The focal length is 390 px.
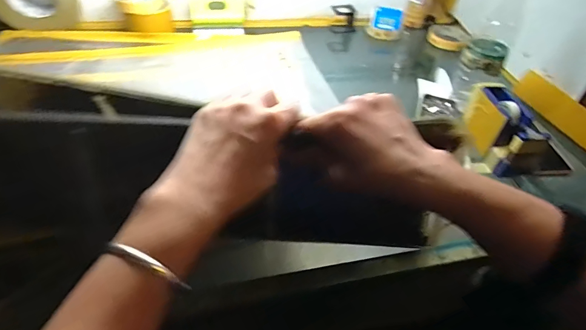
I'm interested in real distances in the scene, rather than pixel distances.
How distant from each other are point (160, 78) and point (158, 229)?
0.521 m

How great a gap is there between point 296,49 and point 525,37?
0.438m

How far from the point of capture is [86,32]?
0.771 metres

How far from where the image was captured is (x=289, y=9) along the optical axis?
3.331 feet

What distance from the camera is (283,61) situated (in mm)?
728

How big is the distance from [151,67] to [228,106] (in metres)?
0.494

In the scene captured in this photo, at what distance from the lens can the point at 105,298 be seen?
8.95 inches

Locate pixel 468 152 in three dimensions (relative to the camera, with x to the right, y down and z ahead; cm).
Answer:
(27.1, -1.9, 58.8)

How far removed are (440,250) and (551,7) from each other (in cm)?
47.2

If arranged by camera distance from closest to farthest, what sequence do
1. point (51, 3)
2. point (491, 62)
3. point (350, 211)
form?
1. point (350, 211)
2. point (491, 62)
3. point (51, 3)

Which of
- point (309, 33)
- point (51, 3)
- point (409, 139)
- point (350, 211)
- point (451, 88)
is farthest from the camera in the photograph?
point (309, 33)

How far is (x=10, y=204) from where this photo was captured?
0.543 m

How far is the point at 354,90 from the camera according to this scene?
995 mm

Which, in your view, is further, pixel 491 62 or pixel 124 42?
pixel 124 42

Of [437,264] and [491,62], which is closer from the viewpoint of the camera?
[437,264]

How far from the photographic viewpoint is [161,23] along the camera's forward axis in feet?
2.588

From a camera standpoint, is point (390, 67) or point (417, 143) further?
point (390, 67)

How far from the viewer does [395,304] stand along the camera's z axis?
0.509m

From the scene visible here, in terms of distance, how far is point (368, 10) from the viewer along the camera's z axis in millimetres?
930

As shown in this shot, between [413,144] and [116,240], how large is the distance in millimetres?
219

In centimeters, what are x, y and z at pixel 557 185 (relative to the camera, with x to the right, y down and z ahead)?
(49.7, 3.8, 71.2)

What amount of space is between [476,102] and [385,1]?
0.442m

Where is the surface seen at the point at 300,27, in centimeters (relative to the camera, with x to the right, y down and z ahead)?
(1.8, -32.1, 89.5)
